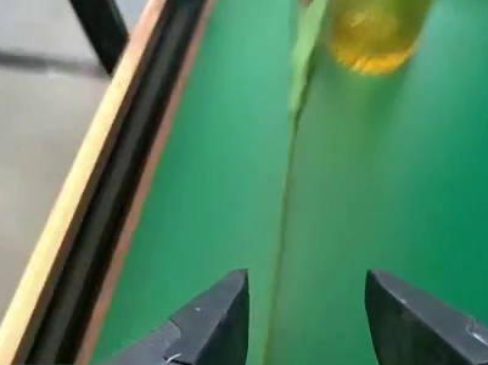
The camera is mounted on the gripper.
(1) If the thin green stem at (x=286, y=206) stays put and the yellow vase at (x=372, y=27) is nudged sideways toward it, is the yellow vase at (x=372, y=27) nudged left or right?
[A] right [B] left
Solution: [B] left
(2) Suppose the robot is aiming for the thin green stem at (x=286, y=206) but is positioned above the yellow vase at (x=372, y=27) by mistake. To fix this, should it move left or right?
[A] left [B] right
Solution: [A] left
